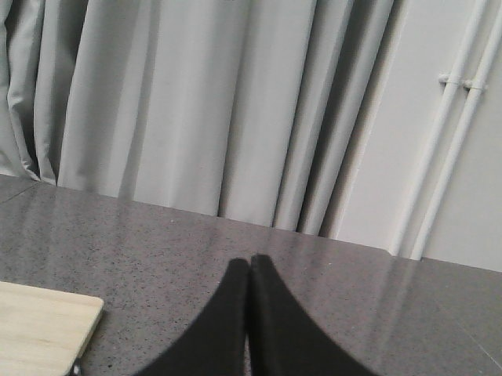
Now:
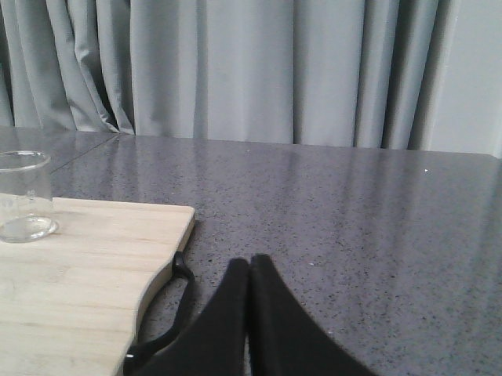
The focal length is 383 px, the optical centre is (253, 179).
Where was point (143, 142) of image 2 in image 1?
[63, 197]
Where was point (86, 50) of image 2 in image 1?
[20, 97]
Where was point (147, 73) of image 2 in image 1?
[81, 128]
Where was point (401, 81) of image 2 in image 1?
[320, 175]
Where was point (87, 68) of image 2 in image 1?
[17, 115]
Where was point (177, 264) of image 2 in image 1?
[75, 372]
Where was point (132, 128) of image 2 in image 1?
[55, 179]
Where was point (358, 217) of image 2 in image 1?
hidden
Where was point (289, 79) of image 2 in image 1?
[221, 157]
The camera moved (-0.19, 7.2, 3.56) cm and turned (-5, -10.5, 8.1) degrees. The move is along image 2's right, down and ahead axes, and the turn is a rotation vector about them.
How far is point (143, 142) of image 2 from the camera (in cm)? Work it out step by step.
In image 1: (63, 197)
Lens distortion: small
Without the rotation = (63, 197) rotated by (5, 10.5, -8.1) degrees = (146, 183)
Parallax in y = 183 - 142 = 41 px
Pixels from centre = 183 - 179 = 4 px
Depth = (focal length * move down - pixels from centre * move ahead) / parallax = (383 * 7.2 - 4 * 3.56) / 41 = (2757.6 - 14.24) / 41 = 2743.36 / 41 = 66.9 cm
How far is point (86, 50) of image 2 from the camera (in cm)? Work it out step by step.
In image 1: (20, 97)
Lens distortion: small
Without the rotation = (20, 97) rotated by (5, 10.5, -8.1) degrees = (94, 97)
Parallax in y = 97 - 50 = 47 px
Pixels from centre = 97 - 179 = -82 px
Depth = (focal length * move down - pixels from centre * move ahead) / parallax = (383 * 7.2 - (-82) * 3.56) / 47 = (2757.6 - (-291.92)) / 47 = 3049.52 / 47 = 64.9 cm
